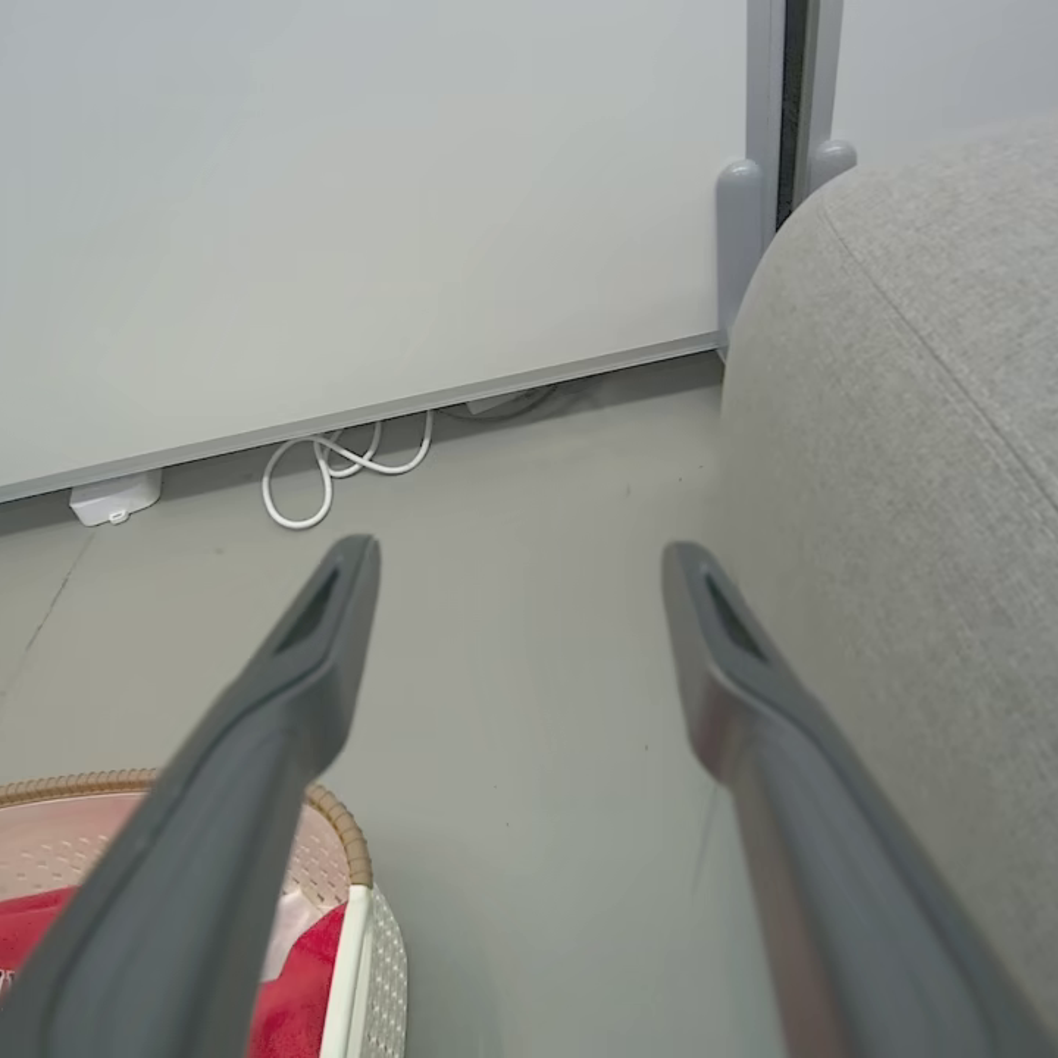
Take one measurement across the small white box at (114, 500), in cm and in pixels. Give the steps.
Actual size ≈ 9.9 cm
Edge pixels: (72, 510), (160, 491)
Size in the image = √((160 − 72)² + (510 − 491)²) = 90 px
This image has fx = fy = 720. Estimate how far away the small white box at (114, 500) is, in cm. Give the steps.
Depth = focal length × actual size ÷ size in the image = 720 × 9.9 ÷ 90 = 79.2 cm
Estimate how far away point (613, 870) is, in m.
0.462
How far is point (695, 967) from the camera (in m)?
0.416
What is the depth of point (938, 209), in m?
0.278
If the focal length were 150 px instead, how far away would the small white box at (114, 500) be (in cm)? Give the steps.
Depth = focal length × actual size ÷ size in the image = 150 × 9.9 ÷ 90 = 16.5 cm
